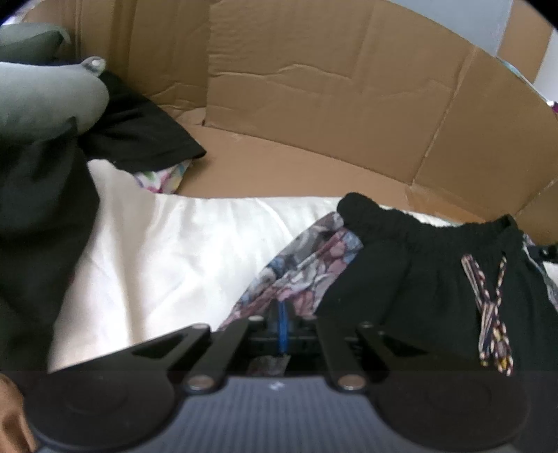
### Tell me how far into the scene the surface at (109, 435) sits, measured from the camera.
~3.4 cm

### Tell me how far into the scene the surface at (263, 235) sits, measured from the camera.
~20.1 cm

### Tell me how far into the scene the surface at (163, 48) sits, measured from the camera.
~23.2 cm

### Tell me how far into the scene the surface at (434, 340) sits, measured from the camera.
~15.1 cm

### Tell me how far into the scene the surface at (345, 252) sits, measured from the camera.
~17.9 cm

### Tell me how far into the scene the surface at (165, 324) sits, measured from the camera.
~14.3 cm

